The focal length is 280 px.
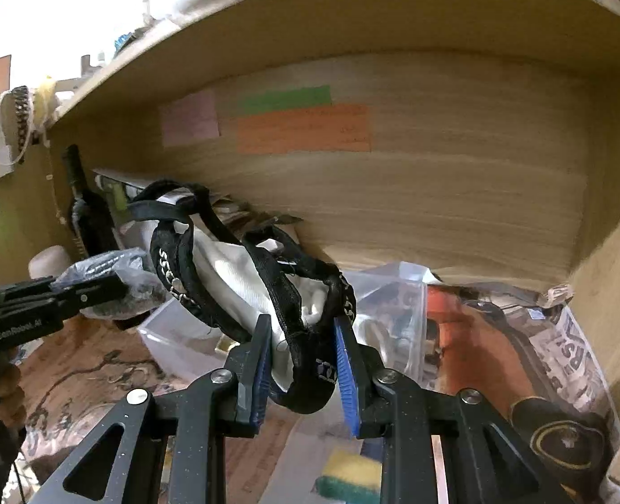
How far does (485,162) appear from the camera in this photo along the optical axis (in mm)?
276

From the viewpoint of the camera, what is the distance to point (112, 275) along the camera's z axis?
0.16m

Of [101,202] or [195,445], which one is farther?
[101,202]

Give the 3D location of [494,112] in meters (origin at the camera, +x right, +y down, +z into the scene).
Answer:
(0.218, -0.164, 0.243)

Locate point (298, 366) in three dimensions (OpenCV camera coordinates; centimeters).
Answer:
(-0.4, 4.5, 10.3)

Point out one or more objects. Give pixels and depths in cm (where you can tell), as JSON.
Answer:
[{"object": "bag", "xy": [102, 269], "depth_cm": 16.7}, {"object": "yellow-green sponge", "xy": [349, 476], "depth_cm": 13.9}, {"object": "bin", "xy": [183, 341]}]

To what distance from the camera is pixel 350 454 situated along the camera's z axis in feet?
0.51

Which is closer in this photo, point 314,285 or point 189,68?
point 314,285

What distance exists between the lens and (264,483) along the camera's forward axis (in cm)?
15.9

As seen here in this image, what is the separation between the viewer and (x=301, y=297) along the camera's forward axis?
12.2 cm

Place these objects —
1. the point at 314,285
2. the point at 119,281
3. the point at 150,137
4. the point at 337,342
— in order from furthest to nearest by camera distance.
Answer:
the point at 150,137 → the point at 119,281 → the point at 314,285 → the point at 337,342

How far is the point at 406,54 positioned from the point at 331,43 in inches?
3.81

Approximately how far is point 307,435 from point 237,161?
0.38m

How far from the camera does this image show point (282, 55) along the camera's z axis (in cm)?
26.4

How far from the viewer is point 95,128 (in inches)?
14.18

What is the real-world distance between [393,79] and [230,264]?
295 millimetres

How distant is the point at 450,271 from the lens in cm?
35.7

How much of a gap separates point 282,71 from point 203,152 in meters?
0.20
